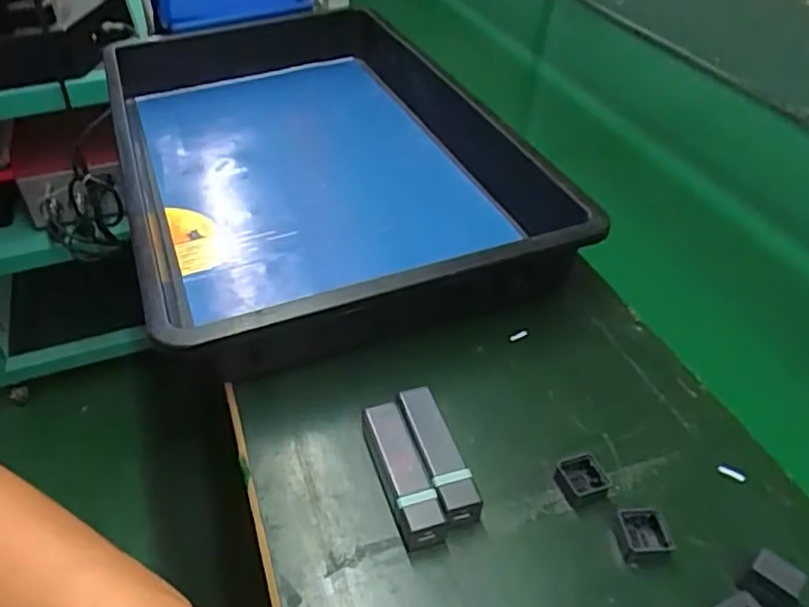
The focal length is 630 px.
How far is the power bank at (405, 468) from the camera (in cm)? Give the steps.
Edges: (377, 405), (430, 546)
Real size ~ 9.7 cm
Size in the image = sqrt((430 - 377)**2 + (546 - 405)**2) = 151 px
Depth = focal length * real size / size in the image = 630 * 9.7 / 151 = 40.5 cm
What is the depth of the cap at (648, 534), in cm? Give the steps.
Edges: (617, 538), (672, 538)
Real size ~ 3.3 cm
Size in the image = 672 - 617 = 55 px
Depth = focal length * real size / size in the image = 630 * 3.3 / 55 = 37.8 cm
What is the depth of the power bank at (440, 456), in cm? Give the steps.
Edges: (414, 388), (470, 522)
Real size ~ 9.5 cm
Size in the image = sqrt((470 - 414)**2 + (522 - 388)**2) = 145 px
Depth = focal length * real size / size in the image = 630 * 9.5 / 145 = 41.3 cm
